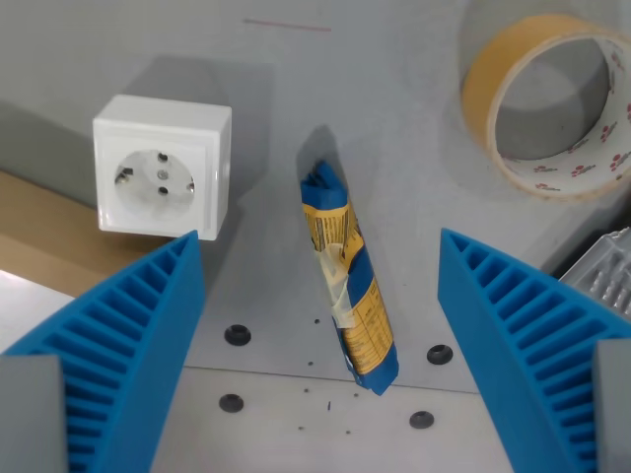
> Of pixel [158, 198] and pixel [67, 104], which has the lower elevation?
pixel [67, 104]
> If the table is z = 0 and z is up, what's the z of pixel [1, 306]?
47 mm
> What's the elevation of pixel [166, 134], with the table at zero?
45 mm
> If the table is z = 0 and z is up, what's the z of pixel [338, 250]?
31 mm
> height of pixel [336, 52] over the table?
0 mm
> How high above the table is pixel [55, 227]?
34 mm
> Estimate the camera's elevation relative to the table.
326 mm
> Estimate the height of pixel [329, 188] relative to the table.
28 mm
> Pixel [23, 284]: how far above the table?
51 mm
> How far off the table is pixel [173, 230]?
48 mm
